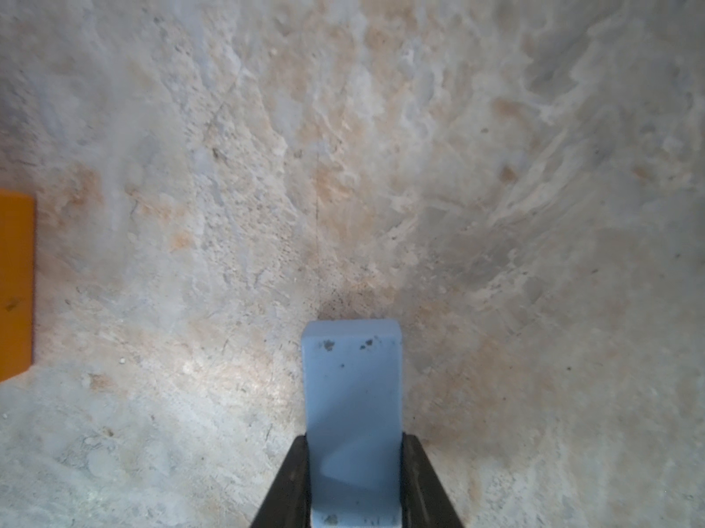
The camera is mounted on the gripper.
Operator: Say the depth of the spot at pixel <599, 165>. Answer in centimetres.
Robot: 9.1 cm
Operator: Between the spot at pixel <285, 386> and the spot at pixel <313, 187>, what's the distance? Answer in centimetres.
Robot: 6.5 cm
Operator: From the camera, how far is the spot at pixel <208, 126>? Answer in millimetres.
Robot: 95 mm
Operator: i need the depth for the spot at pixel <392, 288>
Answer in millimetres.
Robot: 98 mm
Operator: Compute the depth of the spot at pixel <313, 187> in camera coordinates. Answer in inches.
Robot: 3.8 in
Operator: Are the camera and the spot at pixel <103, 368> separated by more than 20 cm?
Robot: no
